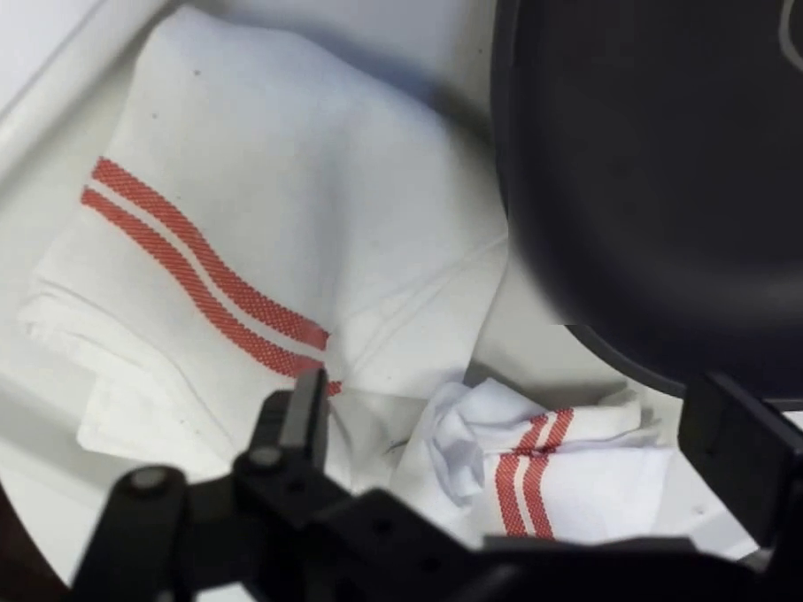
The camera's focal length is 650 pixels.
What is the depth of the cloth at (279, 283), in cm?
29.2
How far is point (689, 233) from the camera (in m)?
0.296
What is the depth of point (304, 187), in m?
0.264
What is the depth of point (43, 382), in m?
0.310
